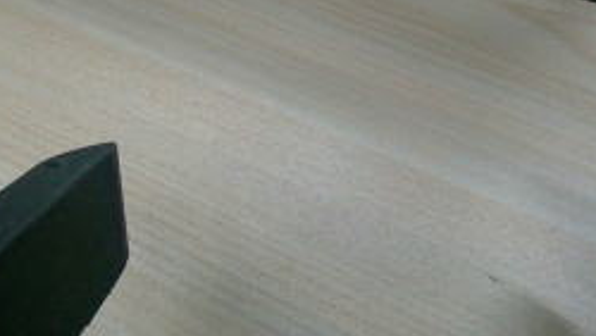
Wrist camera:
Give me the depth of the spot at pixel (444, 153). Depth: 0.183 m.
Can you tell me which is farther away, the spot at pixel (139, 144) or the spot at pixel (585, 234)? The spot at pixel (139, 144) is the more distant one.
Which one is closer up, the spot at pixel (370, 277) or the spot at pixel (320, 98)? Pretty sure it's the spot at pixel (370, 277).
In this picture, how far from the camera is the spot at pixel (215, 175)? Around 0.183 m.
